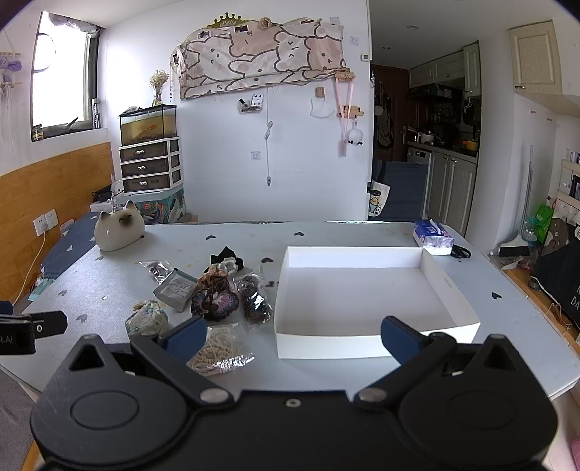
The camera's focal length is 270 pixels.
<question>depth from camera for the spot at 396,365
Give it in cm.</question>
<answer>approximately 34.3 cm</answer>
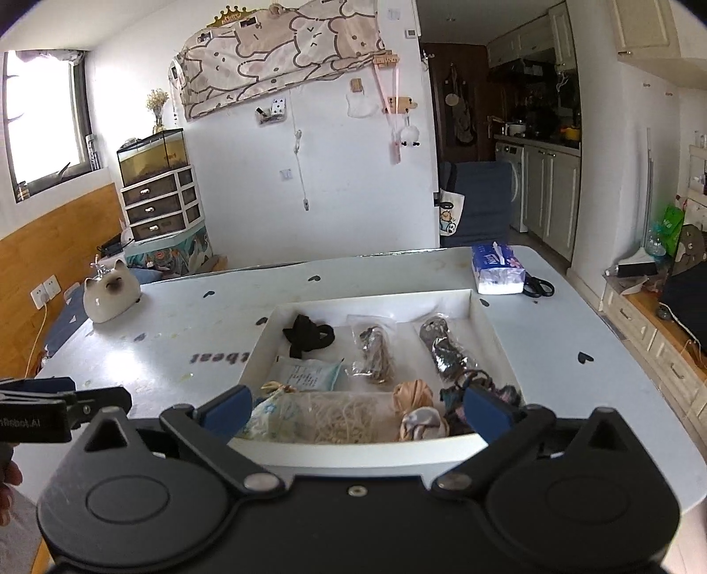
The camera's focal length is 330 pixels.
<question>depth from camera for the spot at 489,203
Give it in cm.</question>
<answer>approximately 150.2 cm</answer>
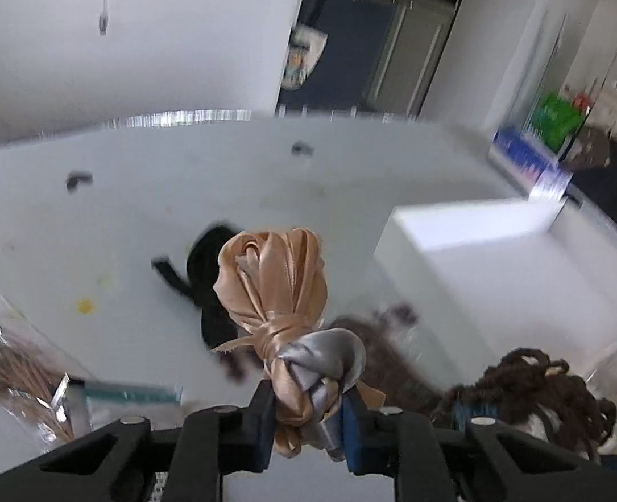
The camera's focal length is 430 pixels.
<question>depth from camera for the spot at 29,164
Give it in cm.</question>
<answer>approximately 37.0 cm</answer>
